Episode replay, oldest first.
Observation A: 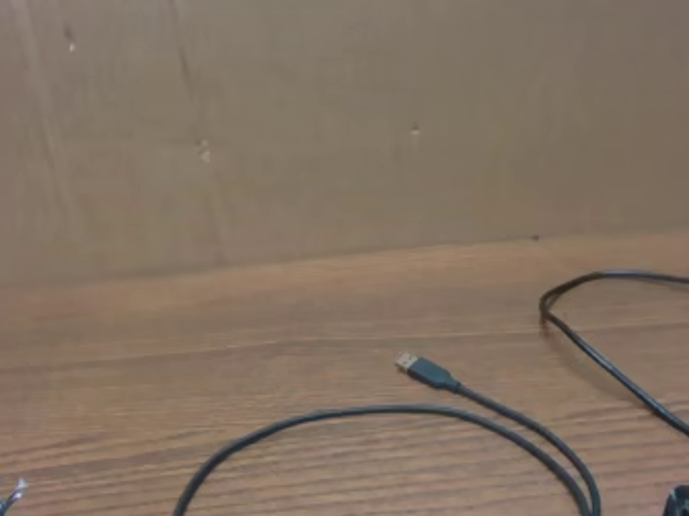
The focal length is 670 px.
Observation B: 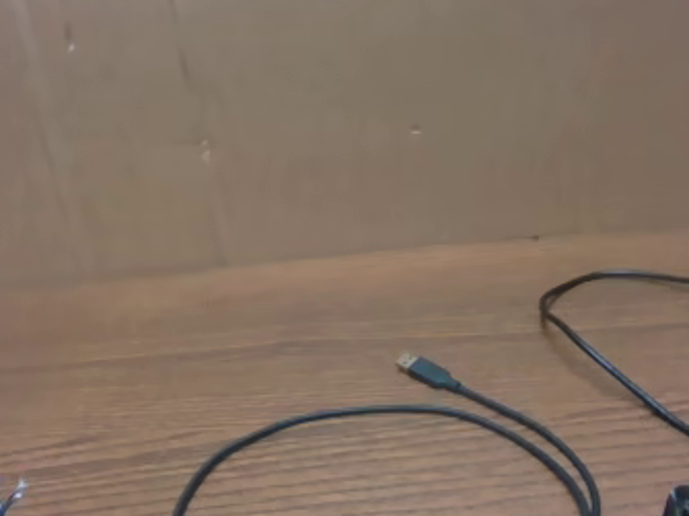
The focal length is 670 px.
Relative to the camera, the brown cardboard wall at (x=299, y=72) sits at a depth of 0.581 m.
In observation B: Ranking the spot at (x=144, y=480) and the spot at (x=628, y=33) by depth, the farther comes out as the spot at (x=628, y=33).
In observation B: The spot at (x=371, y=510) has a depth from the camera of 0.340 m.
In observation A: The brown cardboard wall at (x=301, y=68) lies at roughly 0.579 m from the camera.
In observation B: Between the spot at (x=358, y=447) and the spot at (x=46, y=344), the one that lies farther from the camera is the spot at (x=46, y=344).
